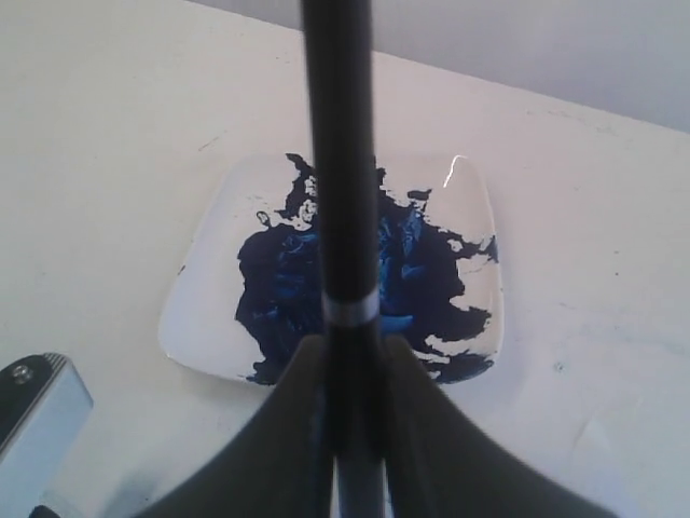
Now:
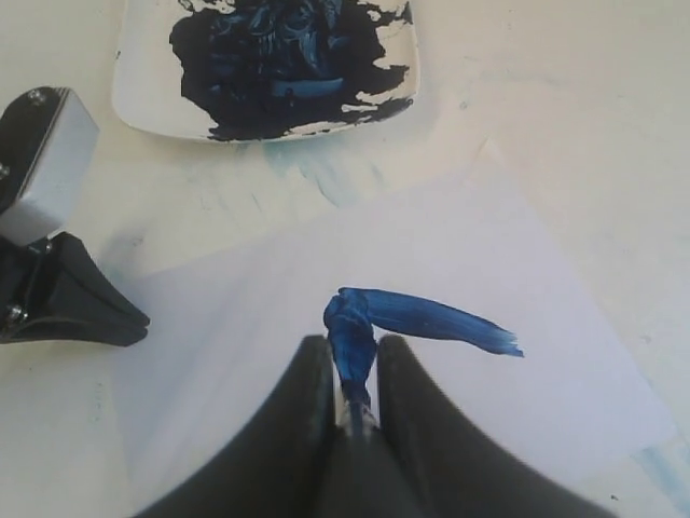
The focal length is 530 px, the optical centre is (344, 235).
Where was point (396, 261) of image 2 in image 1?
out of view
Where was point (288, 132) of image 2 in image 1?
hidden
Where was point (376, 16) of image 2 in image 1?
[458, 247]
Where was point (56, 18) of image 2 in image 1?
[138, 223]
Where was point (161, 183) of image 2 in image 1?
[187, 426]
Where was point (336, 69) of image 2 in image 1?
[407, 304]
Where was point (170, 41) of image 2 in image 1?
[239, 256]
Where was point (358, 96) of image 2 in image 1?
[428, 341]
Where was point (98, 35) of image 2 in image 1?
[172, 243]
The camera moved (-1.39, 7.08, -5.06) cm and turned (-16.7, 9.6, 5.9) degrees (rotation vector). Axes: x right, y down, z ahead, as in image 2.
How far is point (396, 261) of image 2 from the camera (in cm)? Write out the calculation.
In image 1: out of view, so can't triangulate
Depth ≈ 35.8 cm
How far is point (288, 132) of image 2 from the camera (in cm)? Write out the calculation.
In image 1: hidden, so can't triangulate
Depth ≈ 39.7 cm
